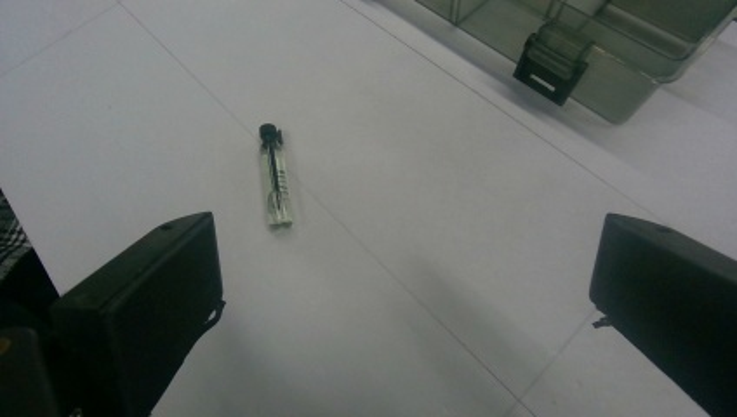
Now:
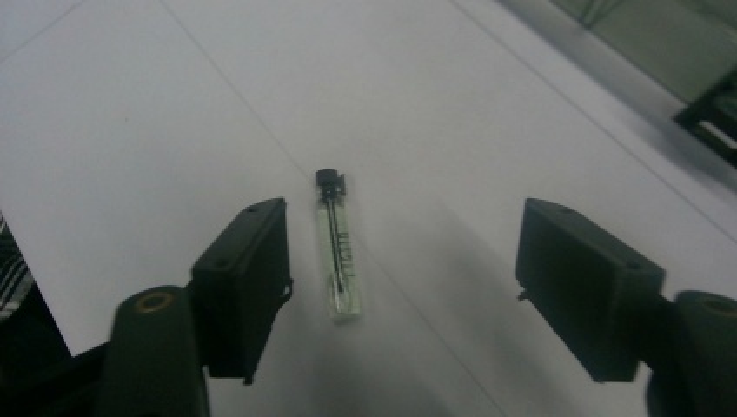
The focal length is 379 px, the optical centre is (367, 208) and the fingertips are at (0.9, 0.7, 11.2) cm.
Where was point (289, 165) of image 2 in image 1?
[239, 129]
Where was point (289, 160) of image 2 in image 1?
[239, 125]
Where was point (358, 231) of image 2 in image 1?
[292, 168]
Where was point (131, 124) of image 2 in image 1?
[113, 112]
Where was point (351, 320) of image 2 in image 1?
[284, 226]
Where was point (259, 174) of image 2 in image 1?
[216, 138]
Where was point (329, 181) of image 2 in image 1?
[269, 132]
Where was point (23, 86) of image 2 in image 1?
[22, 91]
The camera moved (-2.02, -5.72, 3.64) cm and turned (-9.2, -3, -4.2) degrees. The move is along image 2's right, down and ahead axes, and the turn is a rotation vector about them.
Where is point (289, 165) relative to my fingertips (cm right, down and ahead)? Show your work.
Same point in image 1: (239, 129)
Lens distortion: small
Corrected for the turn = (239, 129) rotated by (9.2, 3, 4.2) degrees = (264, 56)
Disparity in y = 56 − 165 = -109 px
Pixels from centre = 56 − 208 = -152 px
Depth = (focal length × move down − pixels from centre × move ahead) ÷ disparity = (379 × (-5.72) − (-152) × 3.64) ÷ (-109) = (-2167.88 − (-553.28)) ÷ (-109) = -1614.6 ÷ (-109) = 14.8 cm
Right of the camera = (x − centre x) × depth ÷ focal length = (289 − 367) × 14.8 ÷ 379 = -3.0 cm
Down from the camera = (y − centre y) × depth ÷ focal length = (165 − 208) × 14.8 ÷ 379 = -1.7 cm
From the fingertips = (right, down, depth) − fingertips = (-3.0, -1.7, 14.8) − (0.9, 0.7, 11.2) = (-3.9, -2.4, 3.6) cm
Between the fingers? no
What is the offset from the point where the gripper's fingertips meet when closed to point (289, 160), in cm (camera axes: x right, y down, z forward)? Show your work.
Same point in image 1: (239, 125)
Lens distortion: small
Corrected for the turn = (239, 125) rotated by (9.2, 3, 4.2) degrees = (264, 51)
Disparity in y = 51 − 160 = -109 px
Pixels from centre = 51 − 208 = -157 px
Depth = (focal length × move down − pixels from centre × move ahead) ÷ disparity = (379 × (-5.72) − (-157) × 3.64) ÷ (-109) = (-2167.88 − (-571.48)) ÷ (-109) = -1596.4 ÷ (-109) = 14.6 cm
Right of the camera = (x − centre x) × depth ÷ focal length = (289 − 367) × 14.6 ÷ 379 = -3.0 cm
Down from the camera = (y − centre y) × depth ÷ focal length = (160 − 208) × 14.6 ÷ 379 = -1.8 cm
From the fingertips = (right, down, depth) − fingertips = (-3.0, -1.8, 14.6) − (0.9, 0.7, 11.2) = (-3.9, -2.5, 3.4) cm
Between the fingers? no
